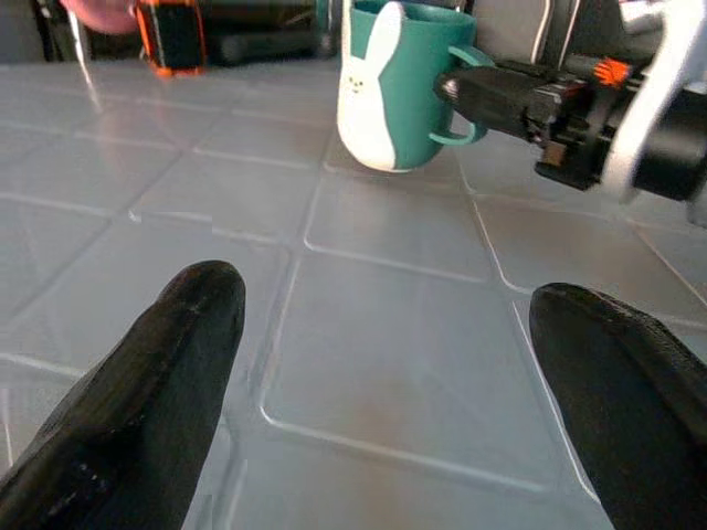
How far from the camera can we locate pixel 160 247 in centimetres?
23.3

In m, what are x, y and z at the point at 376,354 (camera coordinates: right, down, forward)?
(0.008, 0.038, 0.183)

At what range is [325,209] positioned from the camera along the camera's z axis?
0.923 feet

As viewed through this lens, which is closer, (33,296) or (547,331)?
(547,331)

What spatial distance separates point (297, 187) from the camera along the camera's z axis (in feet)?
1.00

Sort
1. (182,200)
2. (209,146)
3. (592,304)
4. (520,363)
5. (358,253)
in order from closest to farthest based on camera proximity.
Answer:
(592,304)
(520,363)
(358,253)
(182,200)
(209,146)

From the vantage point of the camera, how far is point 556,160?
20.9 cm

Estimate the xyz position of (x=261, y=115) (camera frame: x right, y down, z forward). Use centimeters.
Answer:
(-9.2, -14.2, 43.0)

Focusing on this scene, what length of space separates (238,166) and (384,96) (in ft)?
0.41

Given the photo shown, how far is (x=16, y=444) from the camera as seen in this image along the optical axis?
0.14 m

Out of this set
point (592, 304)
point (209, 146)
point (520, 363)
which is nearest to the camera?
point (592, 304)

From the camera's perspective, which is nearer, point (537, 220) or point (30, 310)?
point (30, 310)

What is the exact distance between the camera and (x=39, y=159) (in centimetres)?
31.3

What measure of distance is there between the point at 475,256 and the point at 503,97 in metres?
0.09

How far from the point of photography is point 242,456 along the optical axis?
0.14 m

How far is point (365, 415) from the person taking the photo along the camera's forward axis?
158mm

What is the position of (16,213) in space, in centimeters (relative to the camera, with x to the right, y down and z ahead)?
(-19.3, -2.8, 25.0)

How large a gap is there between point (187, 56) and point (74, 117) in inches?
7.58

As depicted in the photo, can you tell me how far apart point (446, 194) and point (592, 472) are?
25.3 cm

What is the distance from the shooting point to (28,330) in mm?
177

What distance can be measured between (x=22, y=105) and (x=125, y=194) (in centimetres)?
23.4

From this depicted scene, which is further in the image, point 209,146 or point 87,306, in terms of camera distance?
point 209,146

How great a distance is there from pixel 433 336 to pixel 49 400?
0.15 m
